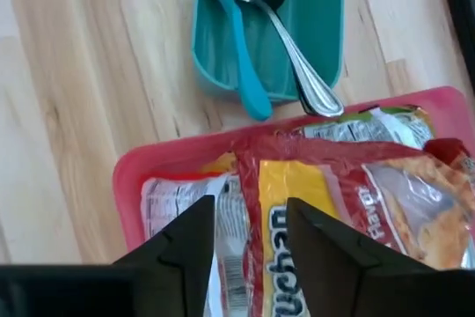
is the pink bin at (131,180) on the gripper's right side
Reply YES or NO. NO.
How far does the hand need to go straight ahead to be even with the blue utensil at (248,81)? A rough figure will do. 3 in.
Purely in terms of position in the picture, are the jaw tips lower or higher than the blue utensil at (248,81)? Lower.
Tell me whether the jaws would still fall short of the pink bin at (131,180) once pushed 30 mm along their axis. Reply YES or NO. YES.
